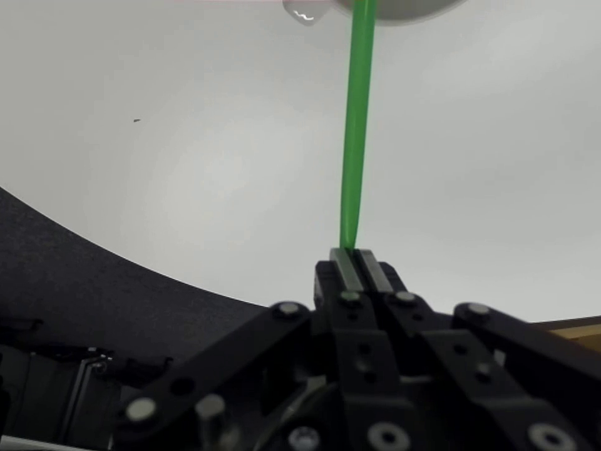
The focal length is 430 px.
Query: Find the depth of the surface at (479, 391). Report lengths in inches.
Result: Approx. 3.4 inches
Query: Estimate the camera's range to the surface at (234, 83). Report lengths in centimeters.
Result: Approx. 35.9 centimeters
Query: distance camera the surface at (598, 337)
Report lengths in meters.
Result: Approx. 1.677 meters
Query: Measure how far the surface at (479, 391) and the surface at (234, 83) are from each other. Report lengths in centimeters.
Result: Approx. 32.6 centimeters
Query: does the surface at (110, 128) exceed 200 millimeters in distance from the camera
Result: Yes
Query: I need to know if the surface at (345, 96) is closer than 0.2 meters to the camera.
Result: No
